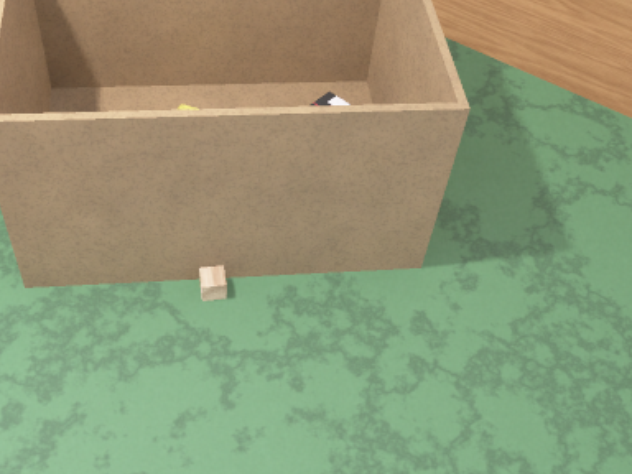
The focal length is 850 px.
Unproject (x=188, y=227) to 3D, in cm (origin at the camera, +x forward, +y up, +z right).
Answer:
(78.4, 0.8, -11.9)

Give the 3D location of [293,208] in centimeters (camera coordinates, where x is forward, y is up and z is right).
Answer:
(78.2, 2.7, -2.1)

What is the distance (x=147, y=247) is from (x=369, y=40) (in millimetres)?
394

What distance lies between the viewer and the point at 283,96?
1.029m

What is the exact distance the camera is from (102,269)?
2.673ft

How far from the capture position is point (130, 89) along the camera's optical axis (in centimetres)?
101.3

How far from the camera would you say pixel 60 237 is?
77.1 cm

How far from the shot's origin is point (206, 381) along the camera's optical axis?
77.5 centimetres

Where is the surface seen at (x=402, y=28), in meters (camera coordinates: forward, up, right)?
(0.884, 0.216, 0.089)

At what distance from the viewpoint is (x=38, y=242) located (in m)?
0.773

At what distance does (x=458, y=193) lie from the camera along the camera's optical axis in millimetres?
956

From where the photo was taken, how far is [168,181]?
0.733m

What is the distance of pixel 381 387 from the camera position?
2.585ft
